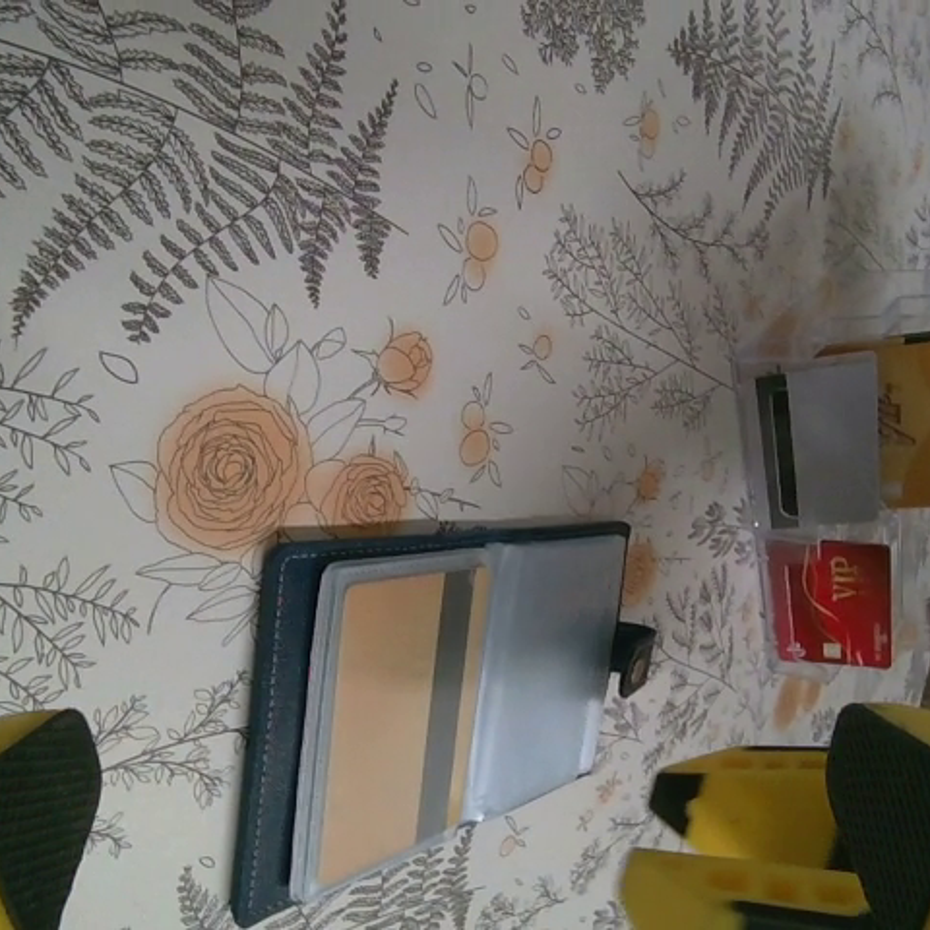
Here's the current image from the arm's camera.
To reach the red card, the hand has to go right.
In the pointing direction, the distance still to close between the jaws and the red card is 0.25 m.
